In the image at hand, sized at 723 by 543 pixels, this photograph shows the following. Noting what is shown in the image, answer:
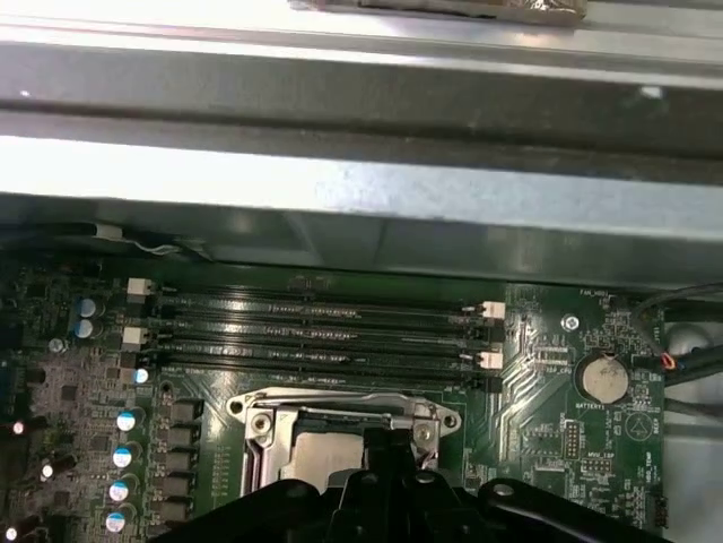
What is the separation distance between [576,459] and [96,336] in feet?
0.72

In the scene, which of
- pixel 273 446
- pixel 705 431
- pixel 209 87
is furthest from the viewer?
pixel 705 431

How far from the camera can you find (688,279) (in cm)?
17.4

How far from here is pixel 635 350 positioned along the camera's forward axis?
201 mm

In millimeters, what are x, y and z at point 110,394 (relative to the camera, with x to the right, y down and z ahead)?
(-110, 52, 197)

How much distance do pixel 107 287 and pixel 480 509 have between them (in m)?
0.18

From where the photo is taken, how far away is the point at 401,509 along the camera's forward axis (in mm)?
109

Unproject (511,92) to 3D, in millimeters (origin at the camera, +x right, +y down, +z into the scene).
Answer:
(18, -22, 54)

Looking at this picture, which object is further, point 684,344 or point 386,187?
point 684,344

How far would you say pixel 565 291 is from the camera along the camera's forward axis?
202 millimetres

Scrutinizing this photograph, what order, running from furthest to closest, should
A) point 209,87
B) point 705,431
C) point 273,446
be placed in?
point 705,431
point 273,446
point 209,87

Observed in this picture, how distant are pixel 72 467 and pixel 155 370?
5.6cm

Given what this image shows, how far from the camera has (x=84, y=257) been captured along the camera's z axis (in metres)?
0.20

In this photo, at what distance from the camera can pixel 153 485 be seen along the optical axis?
193mm

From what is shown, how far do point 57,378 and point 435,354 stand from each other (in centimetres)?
16.8

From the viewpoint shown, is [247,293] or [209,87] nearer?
[209,87]

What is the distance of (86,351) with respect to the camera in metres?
0.20

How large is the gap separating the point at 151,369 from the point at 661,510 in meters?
0.23

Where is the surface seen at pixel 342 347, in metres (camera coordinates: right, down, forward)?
(-0.007, 0.031, 0.198)

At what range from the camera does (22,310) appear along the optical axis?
0.20 metres

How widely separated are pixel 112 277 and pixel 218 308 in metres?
0.05

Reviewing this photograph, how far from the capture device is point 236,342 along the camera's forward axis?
0.20 meters

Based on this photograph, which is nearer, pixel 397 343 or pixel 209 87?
pixel 209 87
